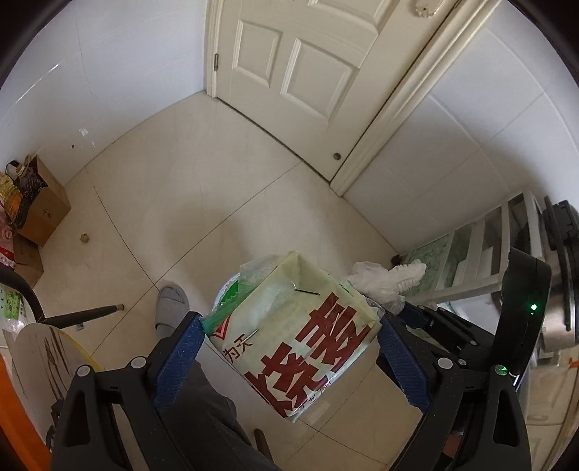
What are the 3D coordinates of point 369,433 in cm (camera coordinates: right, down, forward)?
(32.9, 75.6, 65.5)

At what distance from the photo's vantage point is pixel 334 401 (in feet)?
2.244

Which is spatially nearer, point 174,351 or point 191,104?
point 174,351

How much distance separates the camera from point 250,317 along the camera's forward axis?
103 mm

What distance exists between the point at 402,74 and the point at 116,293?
1141 millimetres

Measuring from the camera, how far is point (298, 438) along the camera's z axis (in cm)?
61.3

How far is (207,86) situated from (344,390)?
1549mm

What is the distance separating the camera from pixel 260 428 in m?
0.601

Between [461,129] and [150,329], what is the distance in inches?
44.72

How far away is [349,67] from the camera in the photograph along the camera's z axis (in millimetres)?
533

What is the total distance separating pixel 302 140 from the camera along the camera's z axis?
3.018ft

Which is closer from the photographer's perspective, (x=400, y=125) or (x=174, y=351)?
(x=174, y=351)

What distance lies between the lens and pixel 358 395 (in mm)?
708

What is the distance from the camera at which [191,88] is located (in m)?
0.913

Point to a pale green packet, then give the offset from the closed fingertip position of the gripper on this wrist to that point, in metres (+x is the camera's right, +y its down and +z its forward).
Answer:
(308, 326), offset (0.009, 0.002, -0.028)

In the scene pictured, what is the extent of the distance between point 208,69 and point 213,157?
0.539m

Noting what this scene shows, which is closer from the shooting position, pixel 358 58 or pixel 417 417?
pixel 358 58

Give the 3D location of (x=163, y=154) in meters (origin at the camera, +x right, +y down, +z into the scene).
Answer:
(-0.539, -0.398, 0.809)

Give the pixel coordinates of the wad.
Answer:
(384, 283)
